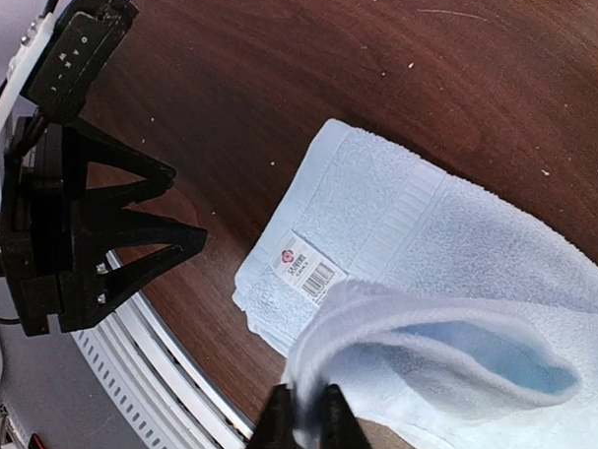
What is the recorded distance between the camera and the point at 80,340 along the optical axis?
306mm

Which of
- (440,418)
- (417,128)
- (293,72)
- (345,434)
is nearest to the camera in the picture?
(345,434)

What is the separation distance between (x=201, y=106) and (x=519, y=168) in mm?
256

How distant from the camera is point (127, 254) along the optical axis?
0.954 ft

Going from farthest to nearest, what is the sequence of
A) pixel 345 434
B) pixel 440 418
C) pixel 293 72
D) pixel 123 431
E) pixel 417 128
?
pixel 123 431, pixel 293 72, pixel 417 128, pixel 440 418, pixel 345 434

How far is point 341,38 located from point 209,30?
0.446ft

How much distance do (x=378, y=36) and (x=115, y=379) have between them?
0.399 meters

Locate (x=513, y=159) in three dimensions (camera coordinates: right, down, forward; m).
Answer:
(0.143, -0.043, 0.188)

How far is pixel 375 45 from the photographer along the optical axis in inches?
8.82

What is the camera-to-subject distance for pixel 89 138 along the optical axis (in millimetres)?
153

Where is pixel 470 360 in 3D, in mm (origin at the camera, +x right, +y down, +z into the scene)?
(101, 81, 169)

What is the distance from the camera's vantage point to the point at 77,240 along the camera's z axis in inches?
4.19

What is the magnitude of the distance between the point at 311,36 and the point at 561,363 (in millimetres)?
298

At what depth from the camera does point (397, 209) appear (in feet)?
0.657

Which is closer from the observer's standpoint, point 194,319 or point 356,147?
point 356,147

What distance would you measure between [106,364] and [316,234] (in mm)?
265

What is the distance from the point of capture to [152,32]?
12.14 inches

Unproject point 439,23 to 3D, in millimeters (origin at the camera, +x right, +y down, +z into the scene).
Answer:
(108, -154, 208)

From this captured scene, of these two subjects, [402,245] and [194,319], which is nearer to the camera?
[402,245]

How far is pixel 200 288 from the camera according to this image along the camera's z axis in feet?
0.851

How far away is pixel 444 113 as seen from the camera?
0.674 ft

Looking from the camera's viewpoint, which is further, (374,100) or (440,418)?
(374,100)

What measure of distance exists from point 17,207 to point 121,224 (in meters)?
0.047
